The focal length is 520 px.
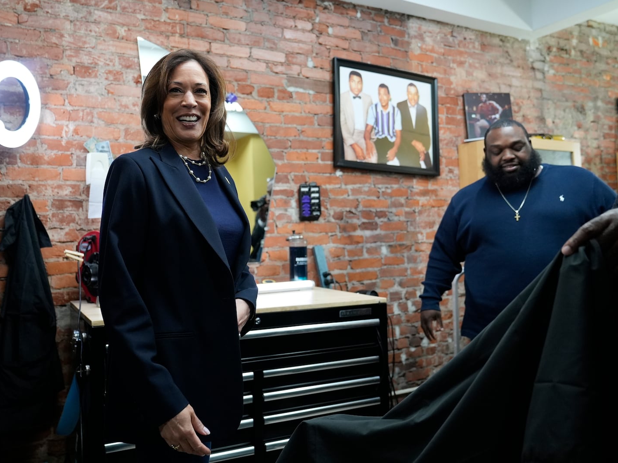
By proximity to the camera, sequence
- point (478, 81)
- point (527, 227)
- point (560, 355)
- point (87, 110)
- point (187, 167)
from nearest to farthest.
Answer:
1. point (560, 355)
2. point (187, 167)
3. point (527, 227)
4. point (87, 110)
5. point (478, 81)

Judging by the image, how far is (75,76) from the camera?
9.90 ft

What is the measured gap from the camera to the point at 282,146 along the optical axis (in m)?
3.58

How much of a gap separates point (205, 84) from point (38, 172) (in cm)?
181

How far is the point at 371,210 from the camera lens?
3866mm

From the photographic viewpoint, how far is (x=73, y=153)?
300 centimetres

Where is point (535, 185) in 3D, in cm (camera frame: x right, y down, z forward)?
(118, -24, 266)

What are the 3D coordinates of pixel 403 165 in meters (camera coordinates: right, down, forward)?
(0.73, -0.51, 3.97)

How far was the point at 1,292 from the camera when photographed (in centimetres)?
281

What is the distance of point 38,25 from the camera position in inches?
115

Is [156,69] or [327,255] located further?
[327,255]

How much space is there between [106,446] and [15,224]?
4.33 feet

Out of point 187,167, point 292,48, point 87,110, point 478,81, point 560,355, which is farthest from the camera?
point 478,81

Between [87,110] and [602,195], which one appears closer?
[602,195]

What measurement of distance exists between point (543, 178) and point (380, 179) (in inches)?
55.6

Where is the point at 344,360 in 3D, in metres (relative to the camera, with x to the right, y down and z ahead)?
(0.19, 0.69, 2.74)

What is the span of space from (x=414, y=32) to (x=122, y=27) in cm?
219

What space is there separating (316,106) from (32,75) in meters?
1.77

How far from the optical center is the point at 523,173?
2688 mm

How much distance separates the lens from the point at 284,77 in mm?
3591

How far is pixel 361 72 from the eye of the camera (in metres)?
3.81

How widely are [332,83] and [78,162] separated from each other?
5.90ft

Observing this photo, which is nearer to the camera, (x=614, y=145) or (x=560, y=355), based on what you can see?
(x=560, y=355)
